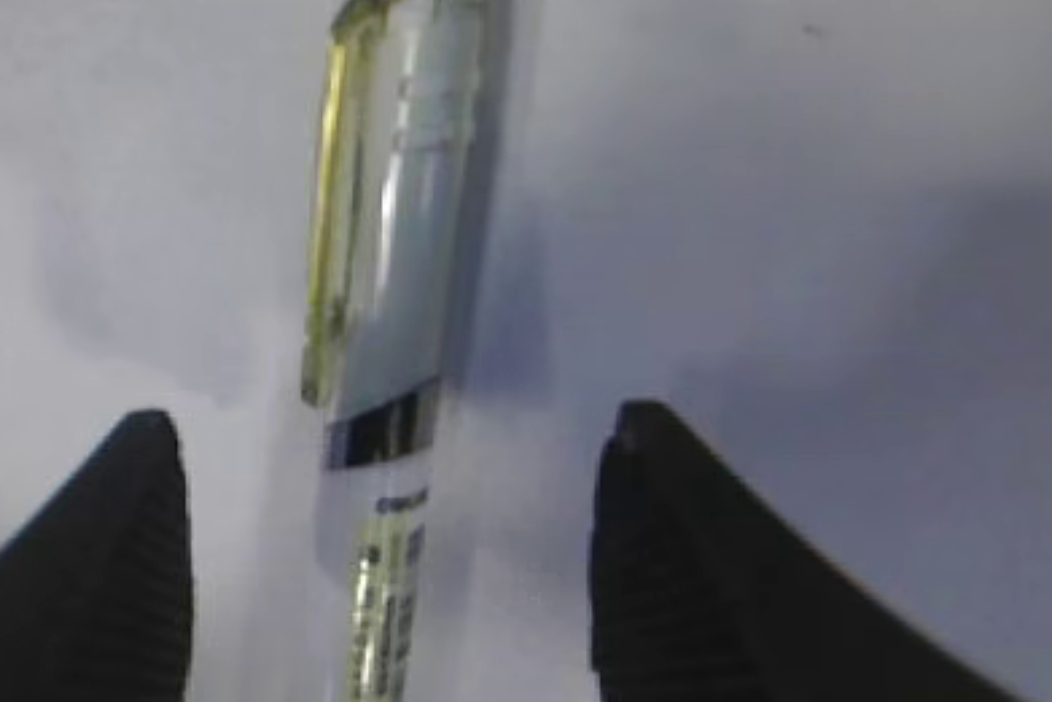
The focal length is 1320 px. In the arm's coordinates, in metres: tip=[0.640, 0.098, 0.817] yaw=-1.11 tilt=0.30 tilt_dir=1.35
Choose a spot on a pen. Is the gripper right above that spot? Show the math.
Pen: at (410, 36)
Going straight down, the gripper lands at: (402, 402)
Error right in the picture: about -0.001 m
Error up in the picture: about 0.035 m
Picture right, in the arm's axes = (cos(yaw), sin(yaw)) = (cos(-1.11), sin(-1.11)) = (0.445, -0.896)
Picture up, in the arm's axes = (-sin(yaw), cos(yaw)) = (0.896, 0.445)
Move = error right * picture right + error up * picture up = -0.001 * (0.445, -0.896) + 0.035 * (0.896, 0.445) = (0.031, 0.016) m
Goal = tip + move = (0.640, 0.098) + (0.031, 0.016) = (0.671, 0.114) m
Distance to move = sqrt(0.031^2 + 0.016^2) = 0.035 m
Lined up (within 0.02 m)? 0.035 >= 0.02, so no
